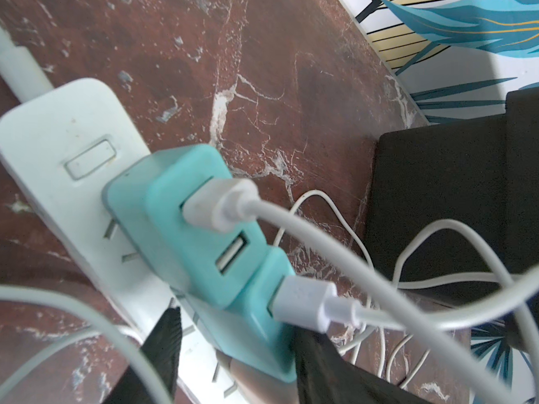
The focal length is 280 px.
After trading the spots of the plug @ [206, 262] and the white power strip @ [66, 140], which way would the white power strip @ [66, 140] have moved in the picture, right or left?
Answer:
Right.
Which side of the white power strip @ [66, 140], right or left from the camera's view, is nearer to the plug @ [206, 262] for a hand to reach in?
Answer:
Right.
